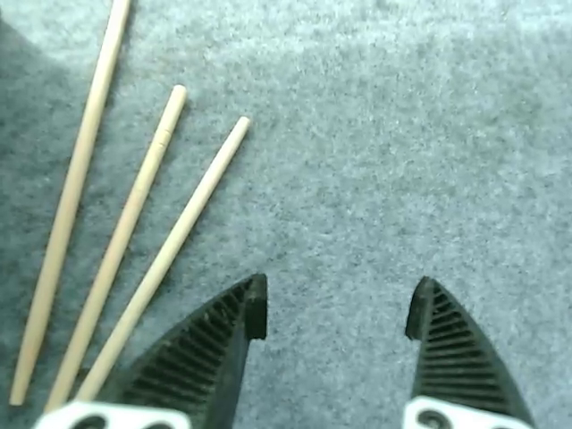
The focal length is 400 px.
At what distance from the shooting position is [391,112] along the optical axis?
0.587ft

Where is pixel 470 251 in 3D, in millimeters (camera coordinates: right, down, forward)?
(75, 15, 170)

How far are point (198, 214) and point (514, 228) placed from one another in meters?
0.134

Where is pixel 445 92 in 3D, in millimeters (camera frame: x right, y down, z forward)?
(71, -57, 186)

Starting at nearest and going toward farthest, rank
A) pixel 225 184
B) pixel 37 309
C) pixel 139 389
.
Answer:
pixel 139 389 < pixel 37 309 < pixel 225 184

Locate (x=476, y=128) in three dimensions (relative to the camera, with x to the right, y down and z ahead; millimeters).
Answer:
(84, -40, 185)

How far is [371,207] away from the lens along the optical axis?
16.6 centimetres

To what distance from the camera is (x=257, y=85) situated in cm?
17.1

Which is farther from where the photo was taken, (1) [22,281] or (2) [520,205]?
(2) [520,205]

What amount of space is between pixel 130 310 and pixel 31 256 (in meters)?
0.041

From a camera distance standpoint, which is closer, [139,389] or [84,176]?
[139,389]

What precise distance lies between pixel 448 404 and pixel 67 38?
18.2 centimetres

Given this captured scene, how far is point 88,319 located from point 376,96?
14.4 centimetres

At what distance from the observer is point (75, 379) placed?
0.440 ft

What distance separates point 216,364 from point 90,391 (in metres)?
0.066

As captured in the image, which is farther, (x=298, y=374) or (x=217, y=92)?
(x=217, y=92)

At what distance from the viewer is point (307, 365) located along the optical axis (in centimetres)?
14.7

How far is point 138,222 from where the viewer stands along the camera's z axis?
0.149m

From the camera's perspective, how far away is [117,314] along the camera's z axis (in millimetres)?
141

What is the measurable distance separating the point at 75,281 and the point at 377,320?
0.111 m

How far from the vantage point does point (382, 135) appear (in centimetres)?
17.5

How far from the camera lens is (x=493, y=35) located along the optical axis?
20.0 centimetres

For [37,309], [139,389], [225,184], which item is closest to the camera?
[139,389]
